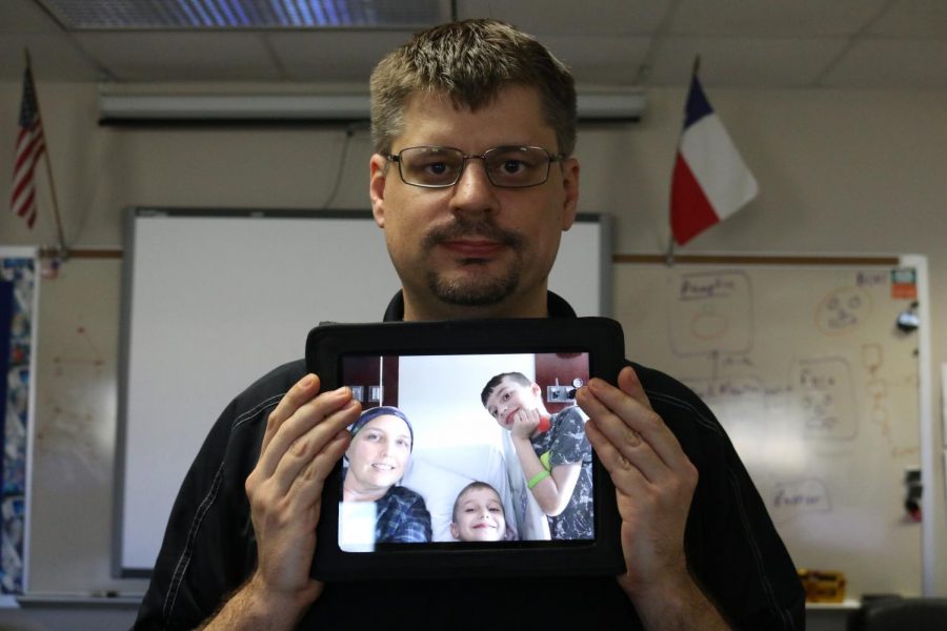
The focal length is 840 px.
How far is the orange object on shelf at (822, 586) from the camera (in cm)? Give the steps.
Edge pixels: (802, 584), (846, 584)
True span ≈ 15.6 cm
Span in the image = 846 - 802 = 44 px
Depth = focal length · true span / span in the image = 840 · 15.6 / 44 = 297.8 cm
